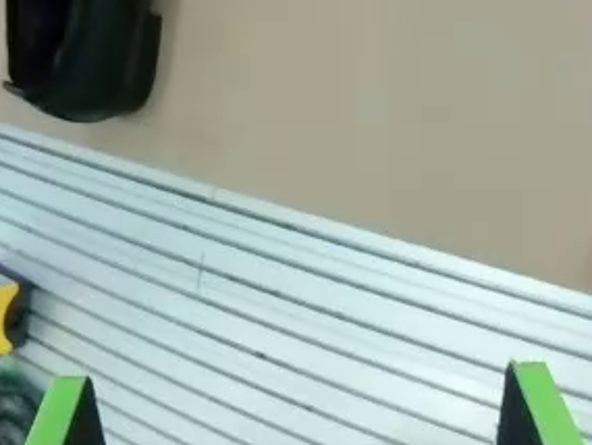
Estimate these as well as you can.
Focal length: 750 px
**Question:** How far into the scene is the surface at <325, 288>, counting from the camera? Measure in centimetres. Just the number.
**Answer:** 62.0

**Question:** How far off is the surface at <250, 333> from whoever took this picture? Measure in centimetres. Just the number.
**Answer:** 66.3

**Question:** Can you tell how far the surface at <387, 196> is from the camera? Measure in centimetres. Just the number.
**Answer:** 43.9

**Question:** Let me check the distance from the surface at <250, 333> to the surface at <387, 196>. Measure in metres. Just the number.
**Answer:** 0.268

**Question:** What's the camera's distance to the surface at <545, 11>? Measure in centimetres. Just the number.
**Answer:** 37.8

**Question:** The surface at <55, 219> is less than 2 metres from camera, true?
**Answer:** yes

